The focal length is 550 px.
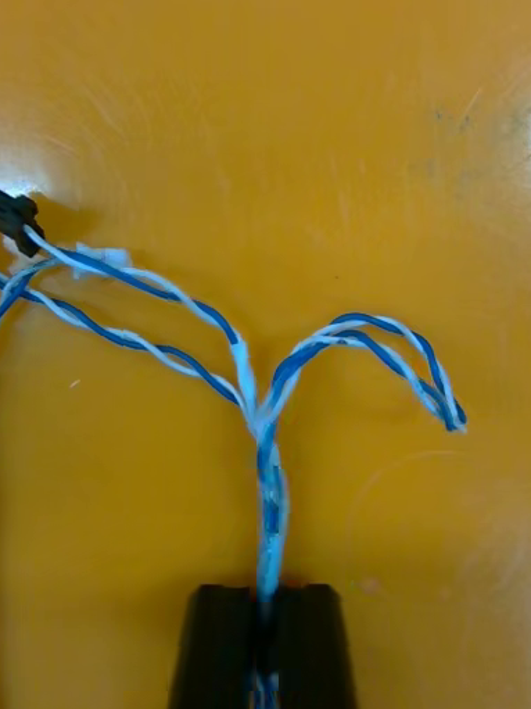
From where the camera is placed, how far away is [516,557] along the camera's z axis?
102mm

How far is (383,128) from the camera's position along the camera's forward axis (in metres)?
0.090

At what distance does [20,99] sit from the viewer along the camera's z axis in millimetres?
90

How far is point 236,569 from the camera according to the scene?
0.104m

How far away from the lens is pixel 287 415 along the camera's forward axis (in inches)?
3.87

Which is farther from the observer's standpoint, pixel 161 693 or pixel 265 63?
pixel 161 693

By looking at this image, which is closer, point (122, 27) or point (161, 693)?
point (122, 27)

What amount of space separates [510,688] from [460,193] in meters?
0.095

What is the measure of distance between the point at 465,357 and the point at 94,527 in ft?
0.243

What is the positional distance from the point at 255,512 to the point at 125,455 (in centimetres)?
2.6

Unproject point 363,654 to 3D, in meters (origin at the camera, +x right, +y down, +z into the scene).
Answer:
(0.019, 0.058, 0.106)

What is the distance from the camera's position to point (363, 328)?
95 millimetres

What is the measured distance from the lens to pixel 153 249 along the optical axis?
9.4 cm

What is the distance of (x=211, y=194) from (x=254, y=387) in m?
0.034

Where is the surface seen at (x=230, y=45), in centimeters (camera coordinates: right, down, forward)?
(-0.6, -5.1, 8.8)

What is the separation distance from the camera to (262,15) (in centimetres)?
8.7

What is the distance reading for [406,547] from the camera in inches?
4.03

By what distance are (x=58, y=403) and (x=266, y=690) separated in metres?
0.063

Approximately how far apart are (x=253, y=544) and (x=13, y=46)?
9.6 centimetres

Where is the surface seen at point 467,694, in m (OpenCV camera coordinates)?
(0.039, 0.066, 0.108)
